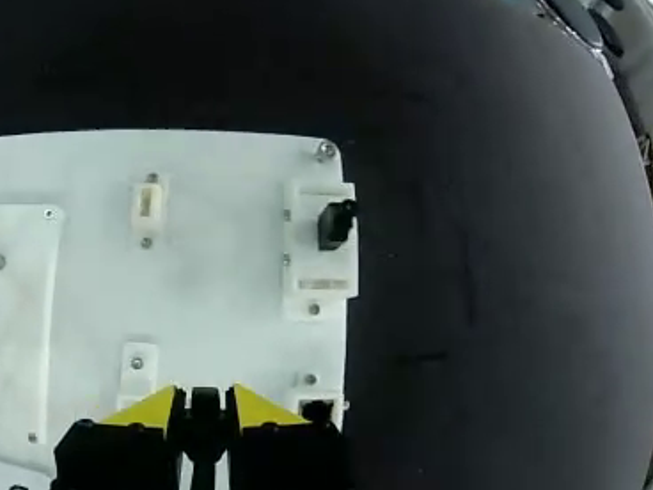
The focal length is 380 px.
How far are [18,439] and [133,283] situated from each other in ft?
0.324

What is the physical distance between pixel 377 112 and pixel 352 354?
140 millimetres

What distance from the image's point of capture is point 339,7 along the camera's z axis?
237mm

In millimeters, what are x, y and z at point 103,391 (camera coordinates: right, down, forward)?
(-96, 67, 137)

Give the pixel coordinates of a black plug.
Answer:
(201, 462)

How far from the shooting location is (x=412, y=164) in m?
0.218

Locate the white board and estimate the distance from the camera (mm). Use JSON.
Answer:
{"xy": [208, 196], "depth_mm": 170}

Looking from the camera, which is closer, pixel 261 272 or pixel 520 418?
pixel 261 272

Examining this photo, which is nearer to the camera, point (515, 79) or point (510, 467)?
point (510, 467)

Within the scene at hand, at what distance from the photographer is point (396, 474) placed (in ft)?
0.579

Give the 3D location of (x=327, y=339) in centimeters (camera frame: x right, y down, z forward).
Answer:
(0.1, 4.4, 17.1)

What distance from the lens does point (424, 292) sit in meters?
0.202

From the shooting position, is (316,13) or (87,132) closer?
(87,132)

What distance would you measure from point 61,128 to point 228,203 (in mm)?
107

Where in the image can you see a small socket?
[316, 412]

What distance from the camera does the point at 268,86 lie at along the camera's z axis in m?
0.203

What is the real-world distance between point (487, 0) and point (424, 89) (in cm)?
19.7

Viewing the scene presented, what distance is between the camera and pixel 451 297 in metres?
0.207

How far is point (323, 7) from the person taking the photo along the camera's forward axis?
0.233m

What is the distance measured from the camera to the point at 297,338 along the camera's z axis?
0.168 m
